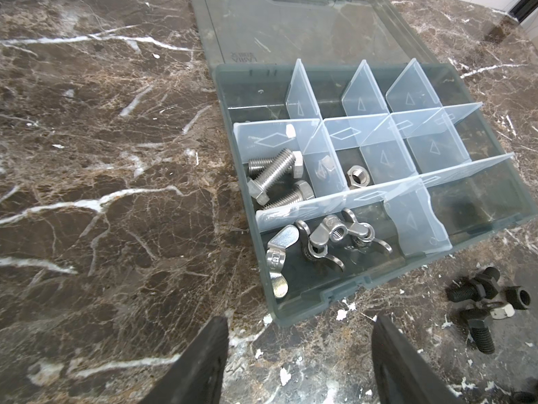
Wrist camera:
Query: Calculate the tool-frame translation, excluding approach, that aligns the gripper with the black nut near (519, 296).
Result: right: 10 inches, then down: 5 inches
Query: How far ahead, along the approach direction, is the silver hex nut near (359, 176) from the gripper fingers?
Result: 7 inches
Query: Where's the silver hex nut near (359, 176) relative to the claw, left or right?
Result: right
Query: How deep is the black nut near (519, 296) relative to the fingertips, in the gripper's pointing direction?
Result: 5 inches
